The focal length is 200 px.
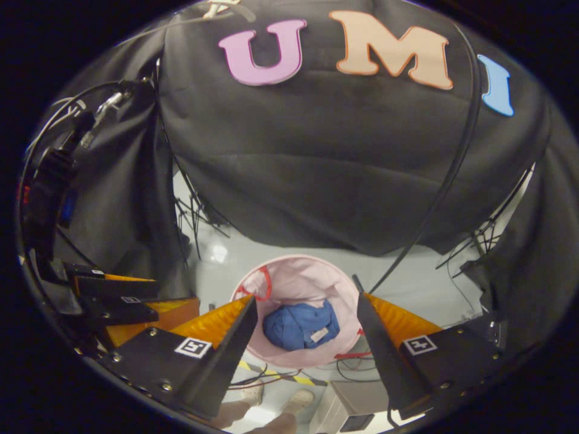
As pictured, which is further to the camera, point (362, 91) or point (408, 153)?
point (408, 153)

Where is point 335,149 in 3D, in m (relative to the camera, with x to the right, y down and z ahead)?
(0.142, -0.242, 0.558)

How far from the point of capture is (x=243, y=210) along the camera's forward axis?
85.0 cm

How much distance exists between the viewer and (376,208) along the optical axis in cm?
70.5

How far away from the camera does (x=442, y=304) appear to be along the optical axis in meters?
0.86

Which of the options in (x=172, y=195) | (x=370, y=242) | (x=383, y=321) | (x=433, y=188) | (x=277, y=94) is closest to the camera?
(x=383, y=321)

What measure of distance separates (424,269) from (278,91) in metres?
1.43

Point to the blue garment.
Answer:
(299,326)

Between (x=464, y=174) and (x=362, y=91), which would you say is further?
(x=464, y=174)

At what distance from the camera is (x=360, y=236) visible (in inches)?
34.28

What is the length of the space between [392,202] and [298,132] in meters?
0.46

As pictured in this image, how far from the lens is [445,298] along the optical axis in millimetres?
890

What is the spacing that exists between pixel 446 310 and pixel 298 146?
1457mm

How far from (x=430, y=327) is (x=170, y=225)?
0.91 meters

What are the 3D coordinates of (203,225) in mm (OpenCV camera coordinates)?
(-508, 51, 1048)

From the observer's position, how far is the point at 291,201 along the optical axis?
0.75 metres

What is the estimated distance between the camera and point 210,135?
2.002 feet

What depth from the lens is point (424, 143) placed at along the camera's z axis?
0.45 metres

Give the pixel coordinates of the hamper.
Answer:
[304,279]
